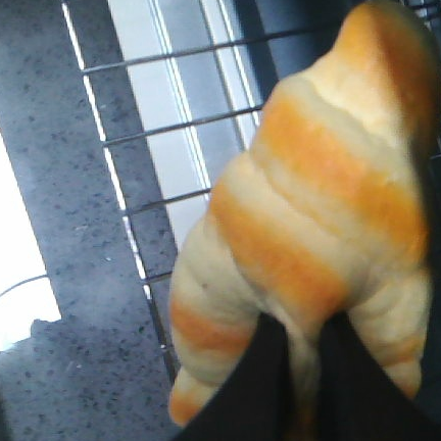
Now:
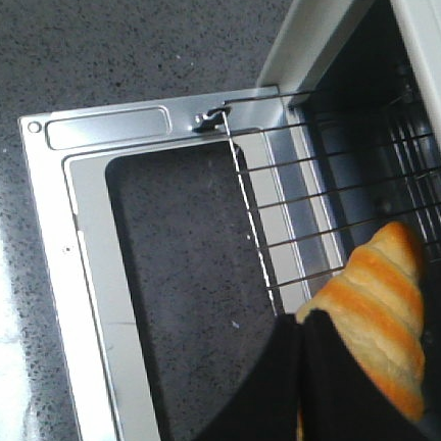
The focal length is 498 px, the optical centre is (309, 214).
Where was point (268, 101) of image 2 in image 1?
out of view
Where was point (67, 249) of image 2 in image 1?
out of view
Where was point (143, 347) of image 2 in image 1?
out of view
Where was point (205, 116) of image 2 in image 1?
out of view
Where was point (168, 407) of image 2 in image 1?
out of view
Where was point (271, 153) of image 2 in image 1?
out of view
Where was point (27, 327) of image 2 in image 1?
out of view
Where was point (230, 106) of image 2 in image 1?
out of view
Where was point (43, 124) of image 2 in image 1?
out of view
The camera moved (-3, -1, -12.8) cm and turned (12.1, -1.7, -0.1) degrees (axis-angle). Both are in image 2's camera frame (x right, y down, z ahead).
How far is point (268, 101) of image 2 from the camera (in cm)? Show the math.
Same point in image 1: out of view, so can't triangulate
Depth by eye ≈ 34.0 cm
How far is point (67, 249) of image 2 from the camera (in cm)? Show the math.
Same point in image 1: out of view, so can't triangulate
Depth by eye ≈ 28.6 cm
